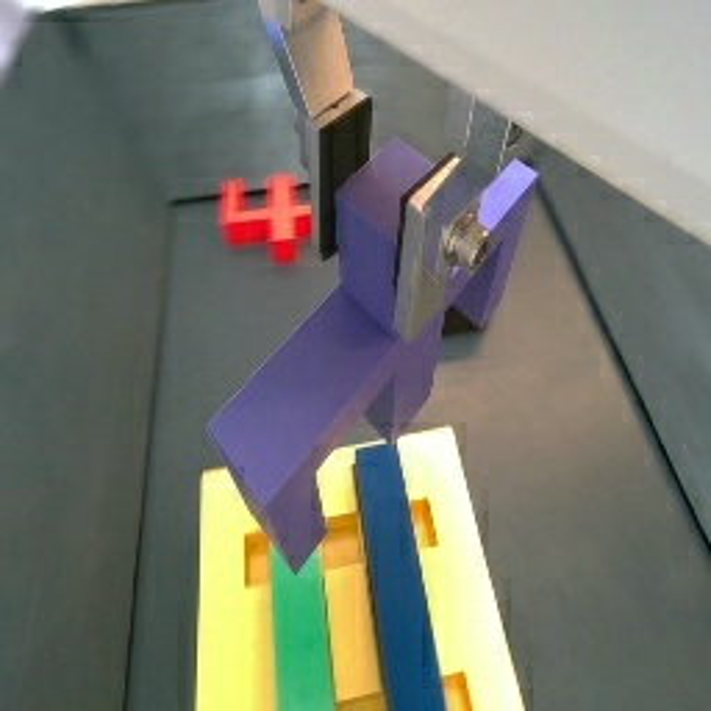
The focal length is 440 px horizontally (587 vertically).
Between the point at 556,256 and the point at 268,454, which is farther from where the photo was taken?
the point at 556,256

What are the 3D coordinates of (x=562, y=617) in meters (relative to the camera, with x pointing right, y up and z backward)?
(0.191, -0.173, -0.382)

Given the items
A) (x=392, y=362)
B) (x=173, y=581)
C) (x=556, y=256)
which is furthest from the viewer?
(x=556, y=256)

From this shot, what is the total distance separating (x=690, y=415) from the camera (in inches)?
18.19

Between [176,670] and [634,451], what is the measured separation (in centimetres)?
47.3

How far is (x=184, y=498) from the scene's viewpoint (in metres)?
0.431

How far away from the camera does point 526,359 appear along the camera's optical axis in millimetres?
508

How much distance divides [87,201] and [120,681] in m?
0.385

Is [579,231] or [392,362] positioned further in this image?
[579,231]

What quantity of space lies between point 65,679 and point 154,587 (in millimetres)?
82

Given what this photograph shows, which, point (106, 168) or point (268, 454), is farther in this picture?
point (106, 168)

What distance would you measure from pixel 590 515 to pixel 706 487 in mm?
111

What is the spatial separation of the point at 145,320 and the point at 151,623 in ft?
0.823

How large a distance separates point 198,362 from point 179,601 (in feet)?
0.655

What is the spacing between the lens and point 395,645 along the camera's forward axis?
0.300 meters

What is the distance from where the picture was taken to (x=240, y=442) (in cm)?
14.9

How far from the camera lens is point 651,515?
0.424m

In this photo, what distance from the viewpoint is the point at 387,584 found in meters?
0.318

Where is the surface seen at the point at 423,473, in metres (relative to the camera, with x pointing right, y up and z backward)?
(0.068, -0.077, -0.387)

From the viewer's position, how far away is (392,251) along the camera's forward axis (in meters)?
0.144

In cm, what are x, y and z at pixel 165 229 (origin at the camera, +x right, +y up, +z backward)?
(-24.9, 13.3, -59.3)

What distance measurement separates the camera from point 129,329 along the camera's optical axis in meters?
0.482

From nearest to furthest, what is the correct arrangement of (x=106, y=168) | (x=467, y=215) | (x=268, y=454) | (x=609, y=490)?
(x=467, y=215)
(x=268, y=454)
(x=609, y=490)
(x=106, y=168)
